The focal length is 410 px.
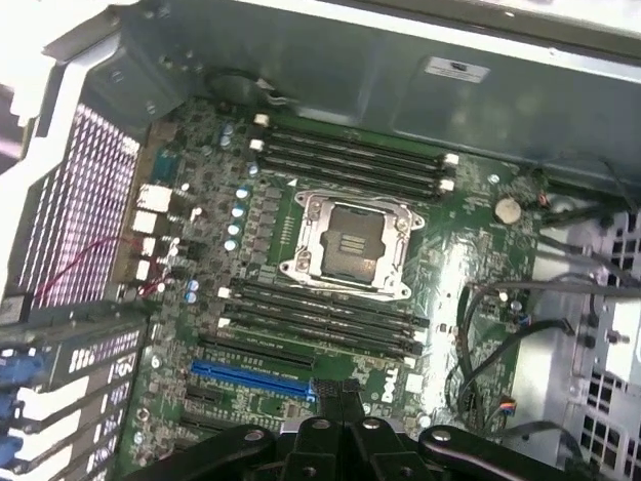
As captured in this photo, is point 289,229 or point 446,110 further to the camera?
point 289,229

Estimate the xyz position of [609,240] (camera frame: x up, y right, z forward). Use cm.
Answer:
(0.0, 24.0, 33.3)

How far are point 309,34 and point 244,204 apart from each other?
0.15 metres

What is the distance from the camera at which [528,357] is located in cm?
32.5

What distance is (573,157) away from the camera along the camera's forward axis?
11.54 inches

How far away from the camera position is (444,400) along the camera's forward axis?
0.31 m

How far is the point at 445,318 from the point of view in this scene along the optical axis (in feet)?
1.04

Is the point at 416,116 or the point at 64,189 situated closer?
the point at 64,189

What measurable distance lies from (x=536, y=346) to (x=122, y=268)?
0.33 m

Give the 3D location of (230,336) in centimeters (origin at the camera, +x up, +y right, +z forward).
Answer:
(-7.6, -7.1, 31.6)

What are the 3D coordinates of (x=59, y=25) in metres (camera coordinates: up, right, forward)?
(0.097, -0.118, 0.181)

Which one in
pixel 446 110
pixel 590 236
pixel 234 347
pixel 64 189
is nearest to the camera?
pixel 64 189

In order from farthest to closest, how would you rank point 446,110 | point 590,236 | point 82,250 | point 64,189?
point 590,236 > point 446,110 > point 82,250 > point 64,189

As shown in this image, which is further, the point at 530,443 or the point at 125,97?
the point at 530,443

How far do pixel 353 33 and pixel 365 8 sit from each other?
2.1 centimetres

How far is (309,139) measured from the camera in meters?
0.33

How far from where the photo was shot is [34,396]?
20.6 cm

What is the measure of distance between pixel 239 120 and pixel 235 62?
73mm

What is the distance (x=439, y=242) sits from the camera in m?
0.32

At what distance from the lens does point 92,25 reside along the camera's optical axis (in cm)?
18.4

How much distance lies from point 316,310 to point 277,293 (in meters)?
0.03

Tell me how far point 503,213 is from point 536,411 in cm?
16.4

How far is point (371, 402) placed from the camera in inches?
12.29
